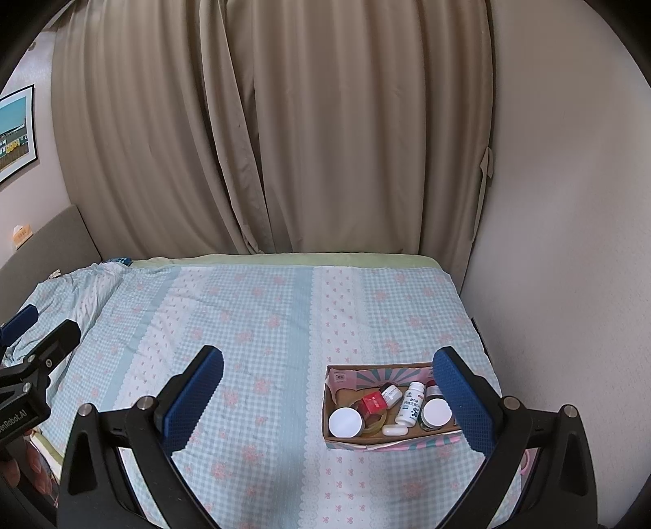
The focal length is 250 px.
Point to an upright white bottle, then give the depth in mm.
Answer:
[411,403], 472 mm

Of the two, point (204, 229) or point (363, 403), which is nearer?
point (363, 403)

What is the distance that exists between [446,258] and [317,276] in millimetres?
589

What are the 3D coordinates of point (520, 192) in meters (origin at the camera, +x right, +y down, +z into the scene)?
(0.608, -0.272, 0.564)

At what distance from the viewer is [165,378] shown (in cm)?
56.8

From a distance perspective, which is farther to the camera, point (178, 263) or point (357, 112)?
point (178, 263)

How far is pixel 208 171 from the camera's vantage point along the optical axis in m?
0.804

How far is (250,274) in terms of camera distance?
0.907 meters

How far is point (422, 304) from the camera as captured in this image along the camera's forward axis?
759mm

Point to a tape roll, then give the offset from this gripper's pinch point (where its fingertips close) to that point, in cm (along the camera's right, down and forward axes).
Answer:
(376,423), offset (10.5, 26.4, 32.3)

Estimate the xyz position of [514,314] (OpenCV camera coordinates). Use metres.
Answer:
(0.607, 0.112, 0.628)

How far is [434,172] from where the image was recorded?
0.814 metres

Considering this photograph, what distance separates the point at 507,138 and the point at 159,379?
4.352 feet

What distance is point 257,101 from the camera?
679 millimetres

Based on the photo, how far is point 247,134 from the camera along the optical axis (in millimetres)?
773

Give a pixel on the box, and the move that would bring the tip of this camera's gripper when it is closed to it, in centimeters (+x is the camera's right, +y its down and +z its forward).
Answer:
(390, 441), offset (11.9, 26.1, 25.1)

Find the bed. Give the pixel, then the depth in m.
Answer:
(265, 325), 0.725 m

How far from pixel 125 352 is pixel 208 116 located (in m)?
0.889

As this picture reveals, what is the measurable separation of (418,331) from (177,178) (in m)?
1.053

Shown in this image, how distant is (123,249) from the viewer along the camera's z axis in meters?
1.056

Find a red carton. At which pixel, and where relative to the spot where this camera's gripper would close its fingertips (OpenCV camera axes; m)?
[374,402], offset (0.095, 0.201, 0.306)

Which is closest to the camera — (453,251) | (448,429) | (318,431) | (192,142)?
(448,429)
